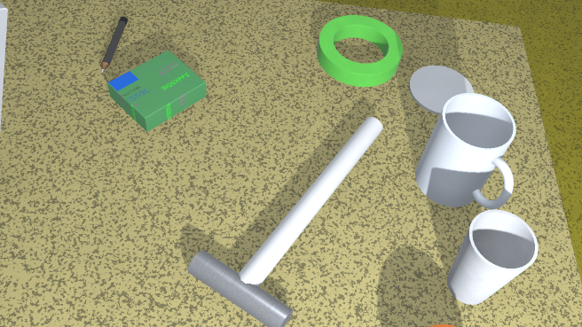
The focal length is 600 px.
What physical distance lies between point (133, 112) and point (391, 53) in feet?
1.129

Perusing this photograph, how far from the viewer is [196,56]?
2.615 ft

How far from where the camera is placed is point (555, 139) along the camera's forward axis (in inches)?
63.87

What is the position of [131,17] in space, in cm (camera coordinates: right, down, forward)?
(-21.7, -19.9, 82.9)

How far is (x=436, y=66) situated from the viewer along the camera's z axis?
82.6cm

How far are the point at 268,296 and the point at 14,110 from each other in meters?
0.383

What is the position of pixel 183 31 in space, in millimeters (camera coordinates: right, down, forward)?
(-146, -179, 822)

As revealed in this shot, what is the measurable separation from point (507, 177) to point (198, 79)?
1.242ft

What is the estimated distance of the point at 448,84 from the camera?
2.645 ft

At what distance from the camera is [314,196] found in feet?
2.140

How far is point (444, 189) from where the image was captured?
0.670 meters

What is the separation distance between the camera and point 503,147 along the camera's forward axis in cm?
60.9

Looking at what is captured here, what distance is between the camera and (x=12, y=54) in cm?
76.7

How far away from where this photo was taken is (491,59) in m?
0.851

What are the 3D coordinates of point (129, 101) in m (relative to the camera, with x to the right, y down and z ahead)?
(-0.187, -0.072, 0.706)
